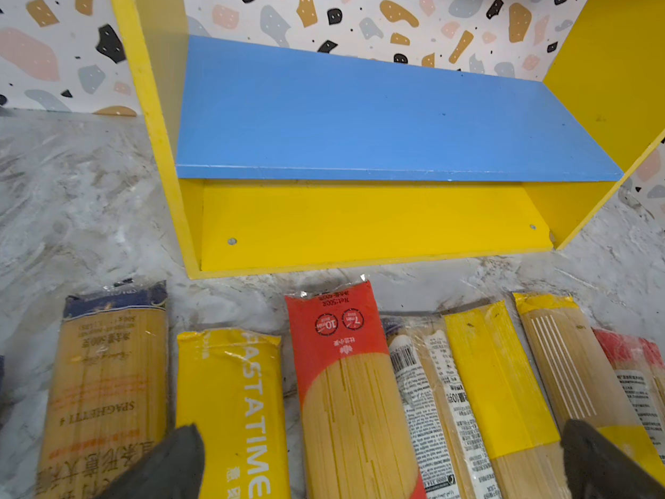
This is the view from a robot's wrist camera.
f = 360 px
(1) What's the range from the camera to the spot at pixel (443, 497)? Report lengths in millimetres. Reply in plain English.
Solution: The z-distance from the camera to the spot at pixel (443, 497) is 277mm.
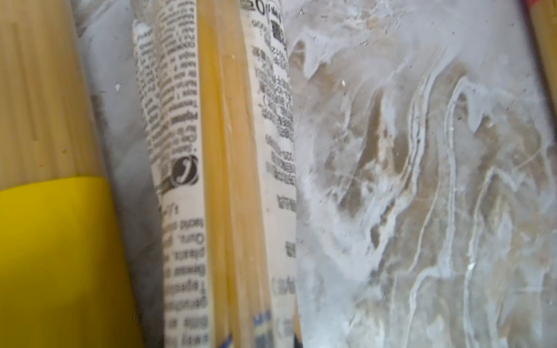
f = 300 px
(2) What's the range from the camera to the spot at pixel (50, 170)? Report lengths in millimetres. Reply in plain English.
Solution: The z-distance from the camera to the spot at pixel (50, 170) is 96mm.
